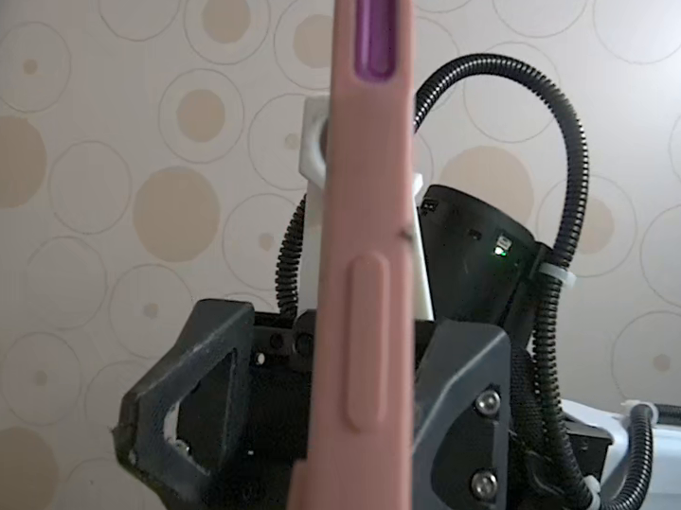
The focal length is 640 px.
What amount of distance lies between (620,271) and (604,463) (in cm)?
42.0

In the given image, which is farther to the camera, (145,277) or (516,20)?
(145,277)

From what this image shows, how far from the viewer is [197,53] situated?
28.91 inches

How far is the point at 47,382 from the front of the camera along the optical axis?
0.767 m

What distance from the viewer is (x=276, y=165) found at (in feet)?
2.400

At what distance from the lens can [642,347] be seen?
704 millimetres

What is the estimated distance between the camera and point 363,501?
6.4cm

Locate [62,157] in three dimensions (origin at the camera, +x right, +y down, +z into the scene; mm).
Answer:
(-337, -112, 754)

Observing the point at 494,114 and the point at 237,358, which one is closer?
the point at 237,358

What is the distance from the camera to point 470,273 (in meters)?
0.286

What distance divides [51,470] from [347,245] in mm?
816

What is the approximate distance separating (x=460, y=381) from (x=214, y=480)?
0.081 m

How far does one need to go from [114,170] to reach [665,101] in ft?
2.057

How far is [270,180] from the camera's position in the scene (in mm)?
733

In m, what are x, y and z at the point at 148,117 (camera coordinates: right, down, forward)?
(-0.230, -0.154, 0.742)

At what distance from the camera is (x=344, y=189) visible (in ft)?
0.239

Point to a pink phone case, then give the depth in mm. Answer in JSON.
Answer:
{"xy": [354, 245], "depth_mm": 71}

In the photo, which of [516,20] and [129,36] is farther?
[129,36]
